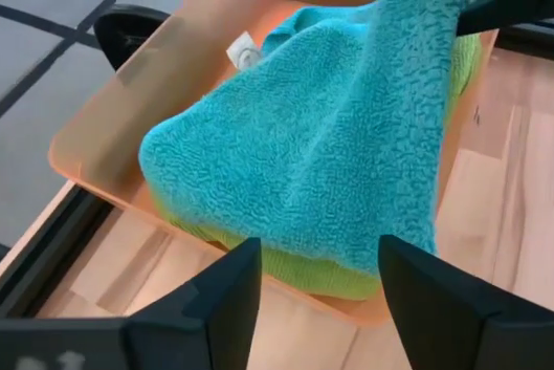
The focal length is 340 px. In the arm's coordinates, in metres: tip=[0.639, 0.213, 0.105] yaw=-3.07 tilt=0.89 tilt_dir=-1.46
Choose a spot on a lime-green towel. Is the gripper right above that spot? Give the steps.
Lime-green towel: pixel (314, 275)
Going straight down, the gripper lands at: (316, 292)
Error right in the picture ≈ -0.001 m
Error up in the picture ≈ 0.006 m
Picture right, in the arm's axes = (cos(yaw), sin(yaw)) = (cos(-3.07), sin(-3.07)) = (-0.997, -0.072)
Picture up, in the arm's axes = (-sin(yaw), cos(yaw)) = (0.072, -0.997)
Move = error right · picture right + error up · picture up = -0.001 · (-0.997, -0.072) + 0.006 · (0.072, -0.997) = (0.001, -0.006) m
New position = tip + move = (0.639, 0.213) + (0.001, -0.006) = (0.640, 0.207) m
Length of the move = √(0.001² + (-0.006)²) = 0.006 m
Lined up (within 0.02 m)? 0.006 < 0.02, so yes
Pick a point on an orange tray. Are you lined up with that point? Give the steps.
Orange tray: pixel (86, 136)
Going straight down, the gripper lands at: (316, 292)
Error right in the picture ≈ -0.117 m
Error up in the picture ≈ 0.077 m
Picture right, in the arm's axes = (cos(yaw), sin(yaw)) = (cos(-3.07), sin(-3.07)) = (-0.997, -0.072)
Picture up, in the arm's axes = (-sin(yaw), cos(yaw)) = (0.072, -0.997)
Move = error right · picture right + error up · picture up = -0.117 · (-0.997, -0.072) + 0.077 · (0.072, -0.997) = (0.122, -0.068) m
New position = tip + move = (0.639, 0.213) + (0.122, -0.068) = (0.761, 0.145) m
Length of the move = √(0.122² + (-0.068)²) = 0.140 m
Lined up (within 0.02 m)? 0.140 ≥ 0.02, so no
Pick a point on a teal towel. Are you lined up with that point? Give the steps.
Teal towel: pixel (305, 136)
Going straight down, the gripper lands at: (316, 292)
Error right in the picture ≈ -0.002 m
Error up in the picture ≈ 0.063 m
Picture right, in the arm's axes = (cos(yaw), sin(yaw)) = (cos(-3.07), sin(-3.07)) = (-0.997, -0.072)
Picture up, in the arm's axes = (-sin(yaw), cos(yaw)) = (0.072, -0.997)
Move = error right · picture right + error up · picture up = -0.002 · (-0.997, -0.072) + 0.063 · (0.072, -0.997) = (0.007, -0.063) m
New position = tip + move = (0.639, 0.213) + (0.007, -0.063) = (0.646, 0.150) m
Length of the move = √(0.007² + (-0.063)²) = 0.063 m
Lined up (within 0.02 m)? 0.063 ≥ 0.02, so no
